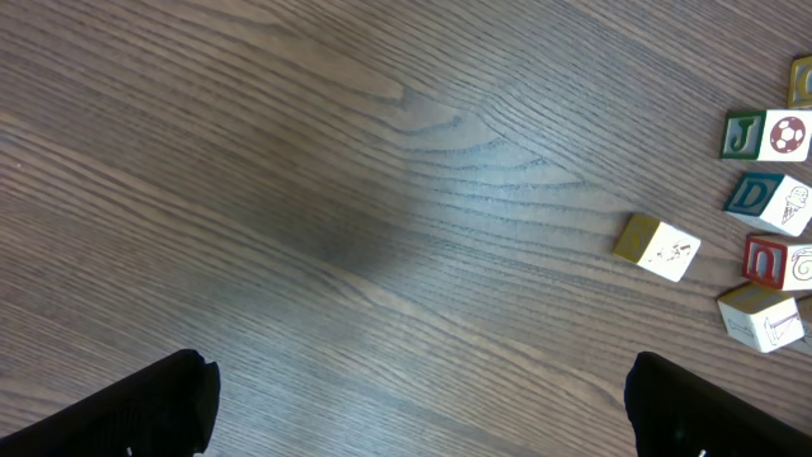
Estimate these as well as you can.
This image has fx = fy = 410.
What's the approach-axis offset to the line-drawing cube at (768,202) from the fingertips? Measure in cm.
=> 16.3
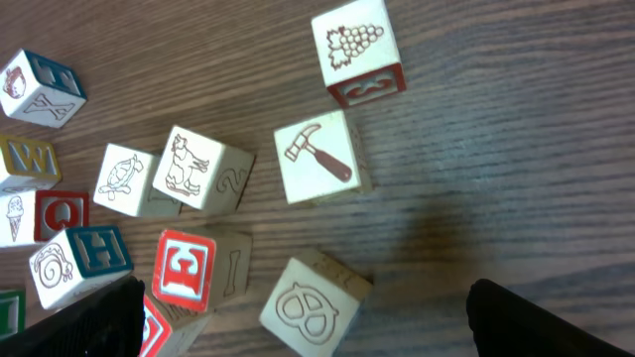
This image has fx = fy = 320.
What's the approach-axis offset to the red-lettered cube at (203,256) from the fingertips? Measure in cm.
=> 3.6
